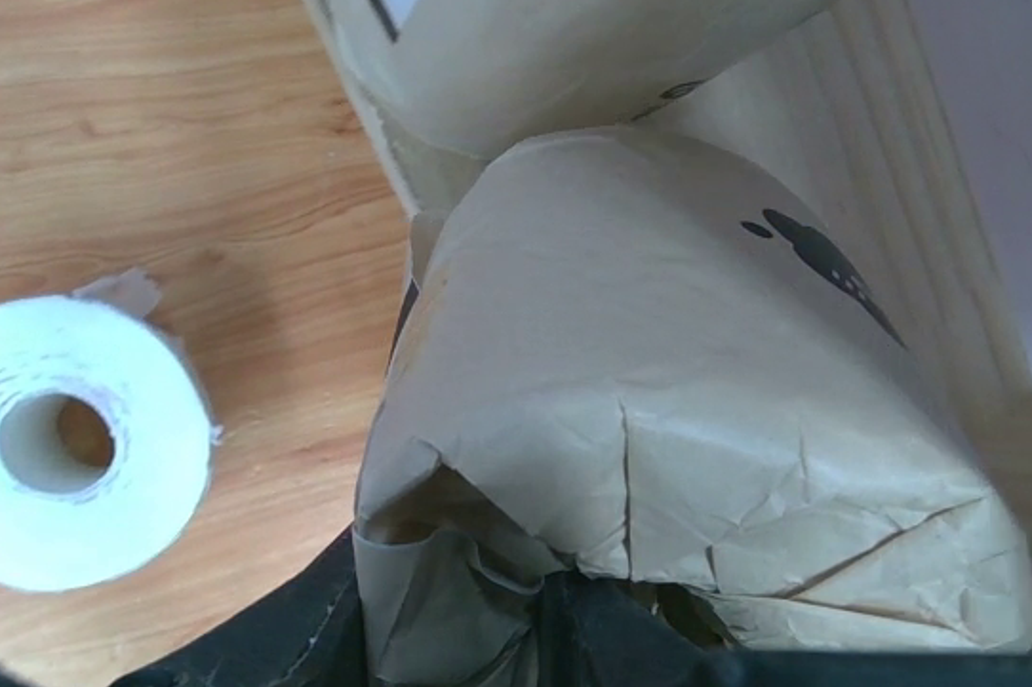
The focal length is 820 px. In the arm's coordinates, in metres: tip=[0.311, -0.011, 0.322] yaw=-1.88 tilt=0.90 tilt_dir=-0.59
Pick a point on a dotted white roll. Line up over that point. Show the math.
Dotted white roll: at (52, 522)
Going straight down, the gripper lands at: (306, 452)
Gap right in the image ≈ -0.103 m
Gap up in the image ≈ -0.018 m
Image right, in the arm's axes = (cos(yaw), sin(yaw)) = (cos(-1.88), sin(-1.88)) = (-0.304, -0.953)
Image up, in the arm's axes = (-sin(yaw), cos(yaw)) = (0.953, -0.304)
Move = gap right × image right + gap up × image up = -0.103 × (-0.304, -0.953) + (-0.018) × (0.953, -0.304) = (0.014, 0.104) m
Target = tip + move = (0.311, -0.011) + (0.014, 0.104) = (0.325, 0.093) m
Distance to move = √(0.014² + 0.104²) = 0.105 m
Lined up before moving (within 0.02 m)? 0.105 ≥ 0.02, so no
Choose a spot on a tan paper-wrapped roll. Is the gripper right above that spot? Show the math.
Tan paper-wrapped roll: at (661, 421)
Going straight down, the gripper lands at: (306, 452)
Gap right in the image ≈ 0.006 m
Gap up in the image ≈ 0.021 m
Image right, in the arm's axes = (cos(yaw), sin(yaw)) = (cos(-1.88), sin(-1.88)) = (-0.304, -0.953)
Image up, in the arm's axes = (-sin(yaw), cos(yaw)) = (0.953, -0.304)
Move = gap right × image right + gap up × image up = 0.006 × (-0.304, -0.953) + 0.021 × (0.953, -0.304) = (0.018, -0.012) m
Target = tip + move = (0.311, -0.011) + (0.018, -0.012) = (0.329, -0.023) m
Distance to move = √(0.018² + (-0.012)²) = 0.022 m
Lined up (within 0.02 m)? 0.022 ≥ 0.02, so no
